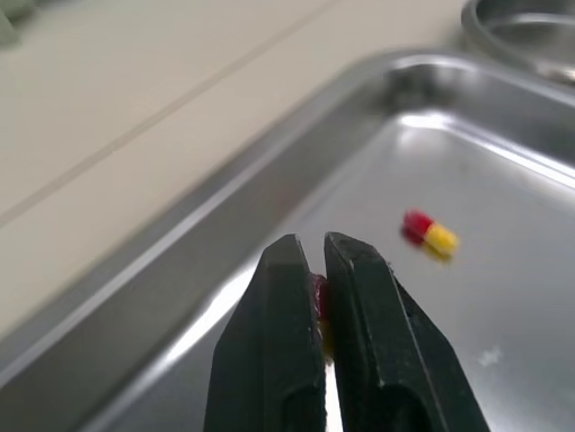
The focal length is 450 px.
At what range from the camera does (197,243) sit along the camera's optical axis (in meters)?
0.14

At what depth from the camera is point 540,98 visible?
183mm

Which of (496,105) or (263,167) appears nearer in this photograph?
(263,167)

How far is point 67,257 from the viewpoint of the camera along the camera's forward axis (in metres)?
0.15

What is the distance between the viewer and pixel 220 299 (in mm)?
143

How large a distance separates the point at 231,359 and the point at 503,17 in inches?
10.11

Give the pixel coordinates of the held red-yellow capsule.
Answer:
(319,298)

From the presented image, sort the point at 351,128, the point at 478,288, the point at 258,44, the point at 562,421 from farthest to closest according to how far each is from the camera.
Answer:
the point at 258,44 > the point at 351,128 > the point at 478,288 > the point at 562,421

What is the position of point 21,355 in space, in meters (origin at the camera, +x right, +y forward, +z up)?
(-0.065, 0.106, -0.034)

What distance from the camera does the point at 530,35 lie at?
0.794ft

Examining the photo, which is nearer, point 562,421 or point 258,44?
point 562,421

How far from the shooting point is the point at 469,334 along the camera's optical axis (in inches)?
5.41

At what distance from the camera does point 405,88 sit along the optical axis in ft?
0.65

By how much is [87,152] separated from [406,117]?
0.462 ft

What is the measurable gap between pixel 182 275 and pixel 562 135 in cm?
16.0

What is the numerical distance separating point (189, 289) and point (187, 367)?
2.3 cm

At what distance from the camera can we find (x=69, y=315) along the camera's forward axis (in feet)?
0.37

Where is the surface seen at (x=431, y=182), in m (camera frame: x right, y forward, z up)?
(0.058, 0.179, 0.014)
